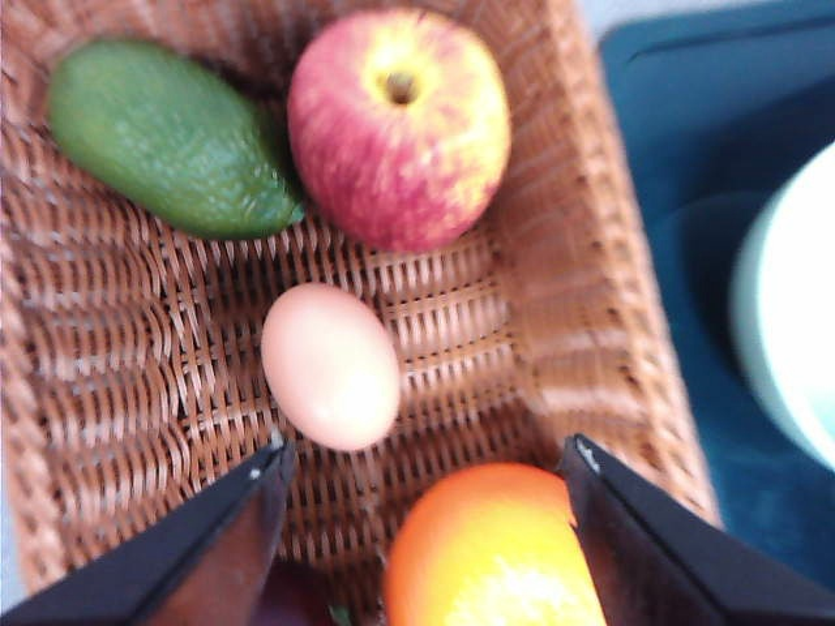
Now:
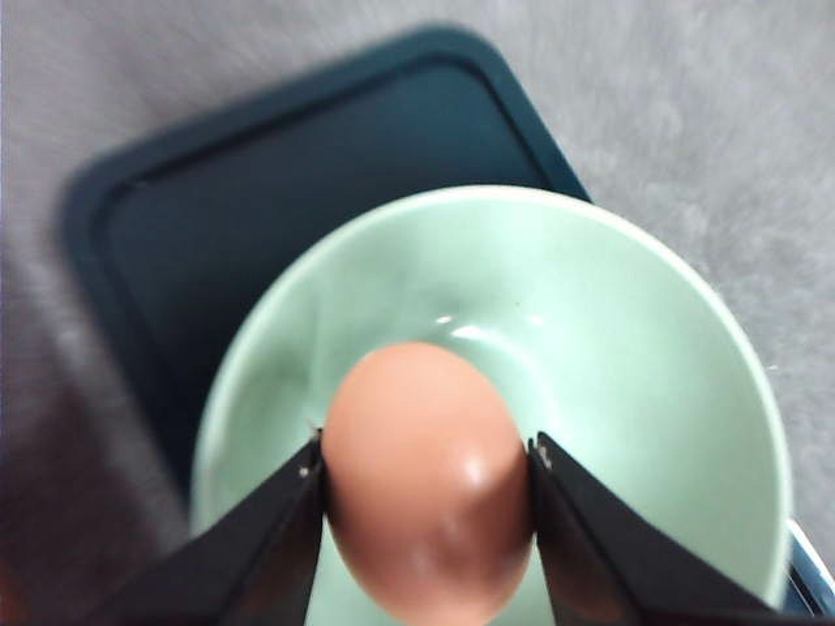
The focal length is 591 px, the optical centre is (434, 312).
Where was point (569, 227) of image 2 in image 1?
out of view
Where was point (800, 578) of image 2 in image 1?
out of view
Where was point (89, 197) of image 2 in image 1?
[627, 52]
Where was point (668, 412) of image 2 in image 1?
out of view
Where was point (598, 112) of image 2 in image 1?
out of view
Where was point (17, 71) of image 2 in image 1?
out of view
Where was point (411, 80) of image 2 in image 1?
out of view
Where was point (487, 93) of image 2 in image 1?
out of view
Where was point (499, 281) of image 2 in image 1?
out of view
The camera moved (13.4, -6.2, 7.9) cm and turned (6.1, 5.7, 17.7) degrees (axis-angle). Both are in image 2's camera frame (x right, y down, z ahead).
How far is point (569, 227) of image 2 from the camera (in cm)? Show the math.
In image 1: out of view, so can't triangulate
Estimated depth: about 15.6 cm
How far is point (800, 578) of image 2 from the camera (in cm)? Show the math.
In image 1: out of view, so can't triangulate
Estimated depth: about 19.5 cm
